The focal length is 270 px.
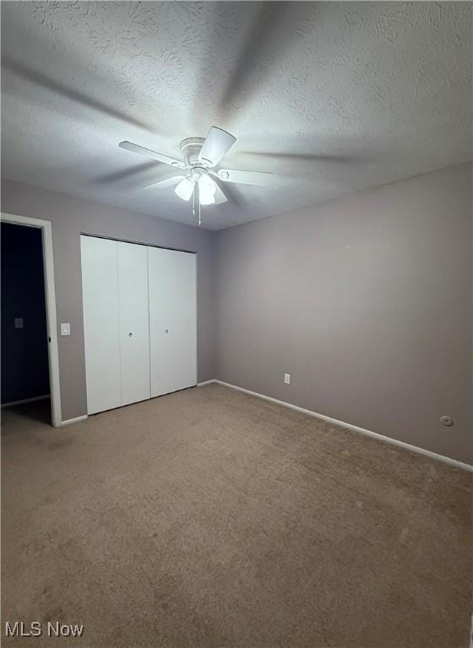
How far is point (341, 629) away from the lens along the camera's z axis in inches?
43.6

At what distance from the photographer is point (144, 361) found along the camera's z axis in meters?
3.44

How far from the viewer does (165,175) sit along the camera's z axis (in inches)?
89.5

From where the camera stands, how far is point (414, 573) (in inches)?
52.7

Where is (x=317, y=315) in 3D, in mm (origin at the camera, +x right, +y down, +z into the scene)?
(913, -100, 3020)

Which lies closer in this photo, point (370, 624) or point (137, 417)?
point (370, 624)

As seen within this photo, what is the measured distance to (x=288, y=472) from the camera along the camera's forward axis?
211cm

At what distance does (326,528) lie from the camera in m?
1.59

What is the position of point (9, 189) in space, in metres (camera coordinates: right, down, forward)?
(-2.04, -1.21, 2.40)

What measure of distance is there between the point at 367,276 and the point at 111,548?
2833 millimetres

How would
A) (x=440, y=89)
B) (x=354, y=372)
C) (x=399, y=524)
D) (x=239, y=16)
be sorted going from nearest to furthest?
1. (x=239, y=16)
2. (x=440, y=89)
3. (x=399, y=524)
4. (x=354, y=372)

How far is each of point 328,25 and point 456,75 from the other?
2.34ft

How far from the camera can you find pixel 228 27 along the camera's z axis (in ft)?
3.42

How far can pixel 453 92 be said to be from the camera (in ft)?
4.42

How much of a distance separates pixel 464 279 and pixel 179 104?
2381 mm

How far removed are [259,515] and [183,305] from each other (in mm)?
2764

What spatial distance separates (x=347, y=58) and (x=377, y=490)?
253 centimetres

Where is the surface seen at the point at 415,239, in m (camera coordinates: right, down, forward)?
(1.56, -0.74, 2.32)

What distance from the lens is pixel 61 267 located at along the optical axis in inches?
107

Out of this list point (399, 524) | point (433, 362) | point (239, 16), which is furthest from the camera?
point (433, 362)

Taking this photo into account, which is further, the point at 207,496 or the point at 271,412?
the point at 271,412

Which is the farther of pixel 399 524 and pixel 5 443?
pixel 5 443

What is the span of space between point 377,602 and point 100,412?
291cm
